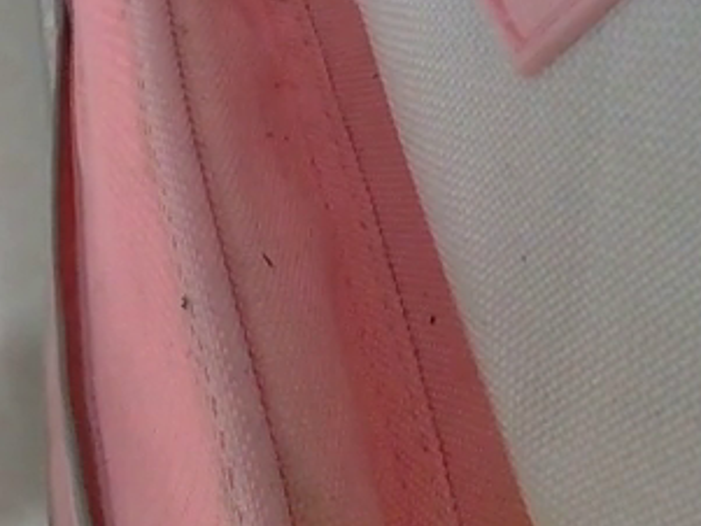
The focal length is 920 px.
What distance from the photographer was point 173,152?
9.7 centimetres

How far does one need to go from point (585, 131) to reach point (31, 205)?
0.582 meters

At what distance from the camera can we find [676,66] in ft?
0.245

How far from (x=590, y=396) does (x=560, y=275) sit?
1.1 centimetres

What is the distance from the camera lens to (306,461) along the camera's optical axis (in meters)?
0.088

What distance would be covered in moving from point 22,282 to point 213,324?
1.829 ft

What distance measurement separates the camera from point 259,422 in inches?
3.43

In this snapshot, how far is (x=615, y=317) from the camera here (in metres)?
0.081

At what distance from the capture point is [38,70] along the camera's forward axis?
619 mm

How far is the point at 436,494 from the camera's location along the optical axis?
0.097m

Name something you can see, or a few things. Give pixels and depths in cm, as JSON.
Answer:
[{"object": "student bag", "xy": [241, 445], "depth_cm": 8.5}]

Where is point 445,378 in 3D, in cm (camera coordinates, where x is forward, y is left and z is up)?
(10.0, -1.0, -1.3)

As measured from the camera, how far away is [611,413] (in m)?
0.082

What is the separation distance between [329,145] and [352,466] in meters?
0.038

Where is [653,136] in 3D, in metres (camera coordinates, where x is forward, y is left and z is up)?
(0.077, -0.025, 0.010)
